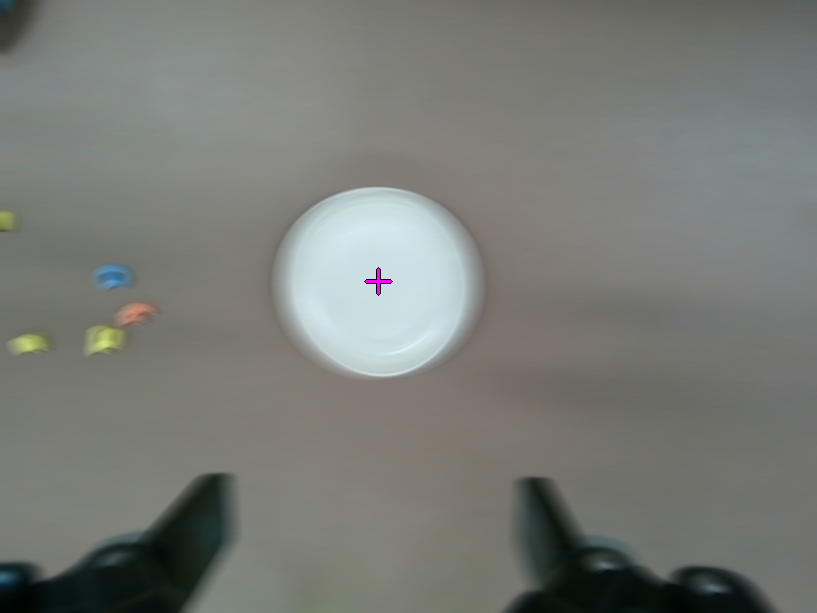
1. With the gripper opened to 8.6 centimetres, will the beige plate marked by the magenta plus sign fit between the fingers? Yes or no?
No
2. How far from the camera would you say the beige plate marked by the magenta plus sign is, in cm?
52.6 centimetres
